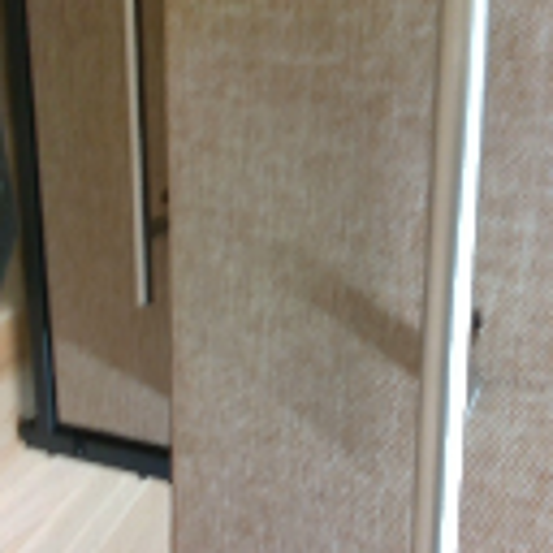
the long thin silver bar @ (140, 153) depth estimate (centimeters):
36
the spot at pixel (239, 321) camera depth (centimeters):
18
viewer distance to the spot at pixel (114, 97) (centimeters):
37
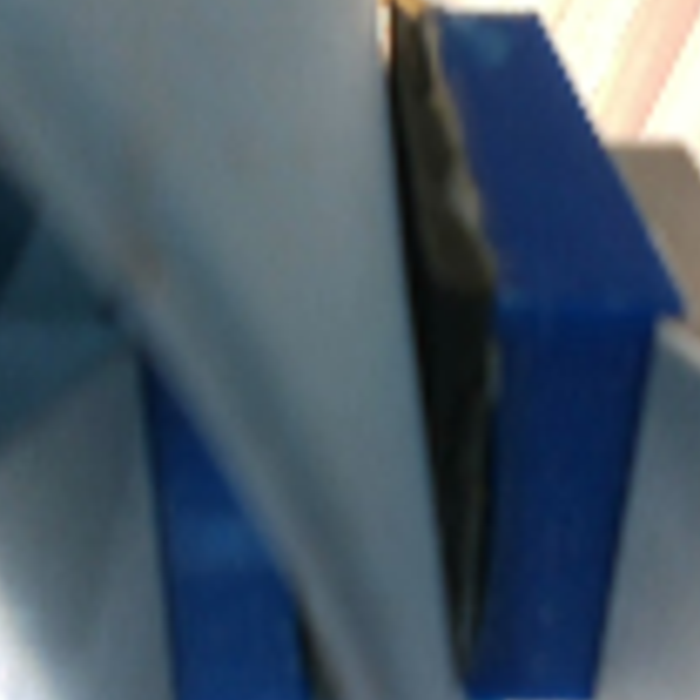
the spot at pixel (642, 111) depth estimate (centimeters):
45
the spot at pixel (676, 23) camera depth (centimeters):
45
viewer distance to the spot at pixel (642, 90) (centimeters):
45
